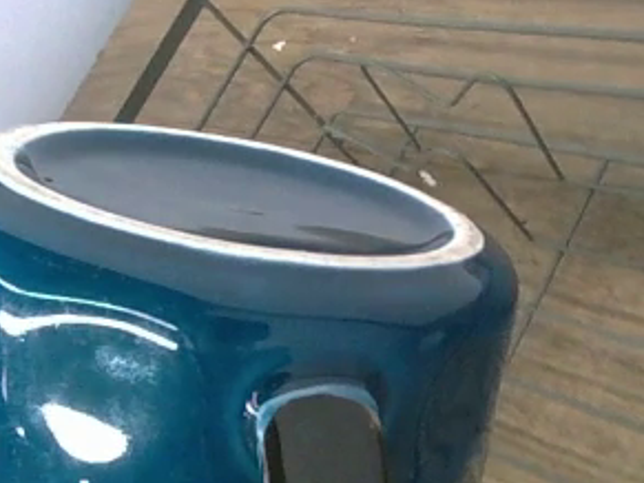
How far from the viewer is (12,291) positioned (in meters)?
0.09

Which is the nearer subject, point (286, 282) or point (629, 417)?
point (286, 282)

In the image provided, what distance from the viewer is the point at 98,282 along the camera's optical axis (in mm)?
91

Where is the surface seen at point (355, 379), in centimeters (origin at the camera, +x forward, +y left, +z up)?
(9.6, -0.4, -1.6)

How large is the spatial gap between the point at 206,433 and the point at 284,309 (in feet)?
0.05

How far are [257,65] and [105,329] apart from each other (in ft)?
1.69

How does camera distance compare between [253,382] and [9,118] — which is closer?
[253,382]

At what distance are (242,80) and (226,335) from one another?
513 mm

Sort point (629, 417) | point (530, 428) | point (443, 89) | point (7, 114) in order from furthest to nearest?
point (7, 114)
point (443, 89)
point (530, 428)
point (629, 417)

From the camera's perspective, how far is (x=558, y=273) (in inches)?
14.77

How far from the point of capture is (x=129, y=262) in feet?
0.31

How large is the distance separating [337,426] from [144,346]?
0.071 feet

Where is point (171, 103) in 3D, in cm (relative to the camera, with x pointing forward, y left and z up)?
(62.6, 10.7, 9.7)

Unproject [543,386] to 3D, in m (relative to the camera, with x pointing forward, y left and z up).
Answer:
(0.352, -0.092, -0.060)

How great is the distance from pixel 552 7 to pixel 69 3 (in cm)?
47.6

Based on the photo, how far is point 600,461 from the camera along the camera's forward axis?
1.060 ft

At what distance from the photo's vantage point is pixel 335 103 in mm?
519

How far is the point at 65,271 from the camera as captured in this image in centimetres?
9.2

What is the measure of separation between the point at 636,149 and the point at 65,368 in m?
0.34

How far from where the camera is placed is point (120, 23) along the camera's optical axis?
0.73 metres

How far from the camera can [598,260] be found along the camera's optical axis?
368 millimetres

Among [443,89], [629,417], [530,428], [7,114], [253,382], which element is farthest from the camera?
[7,114]

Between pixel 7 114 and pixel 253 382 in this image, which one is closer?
pixel 253 382
